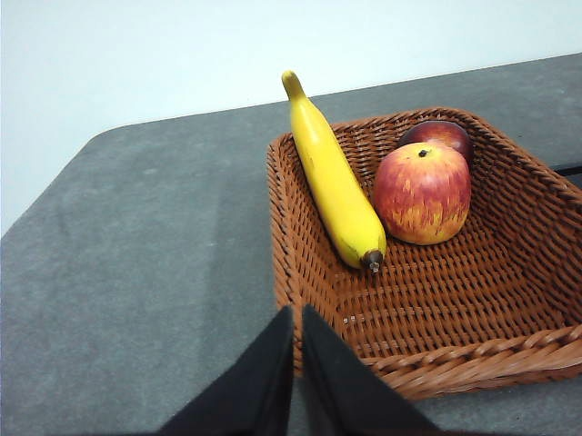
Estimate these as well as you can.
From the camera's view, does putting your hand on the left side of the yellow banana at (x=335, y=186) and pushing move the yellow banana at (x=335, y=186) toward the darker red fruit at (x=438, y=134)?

yes

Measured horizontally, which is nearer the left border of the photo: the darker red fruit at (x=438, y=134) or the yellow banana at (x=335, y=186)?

the yellow banana

